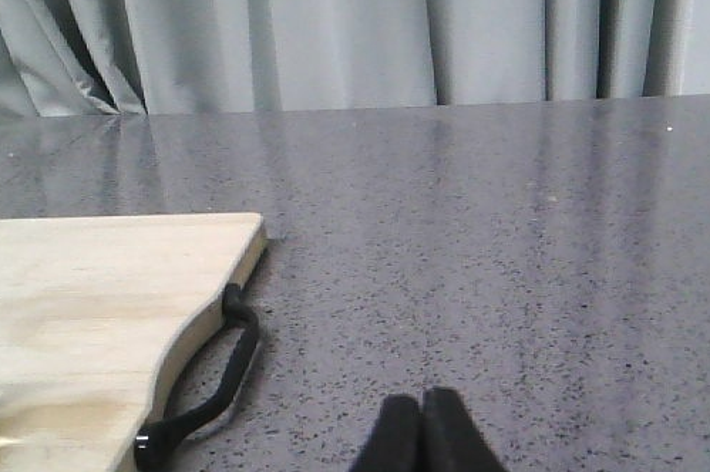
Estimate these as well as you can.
Operator: Quick one: fingertip distance to the black handle in cm? Roughly is fine.
Robot: approximately 15 cm
